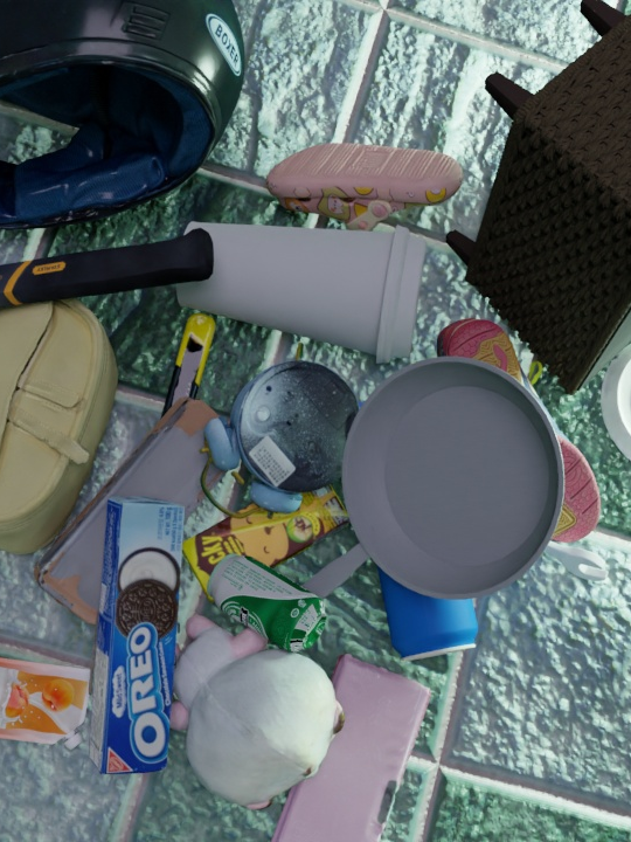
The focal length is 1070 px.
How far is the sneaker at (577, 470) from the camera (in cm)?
103.6
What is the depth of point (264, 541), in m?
0.977
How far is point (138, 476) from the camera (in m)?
0.926
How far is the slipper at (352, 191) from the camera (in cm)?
106.8
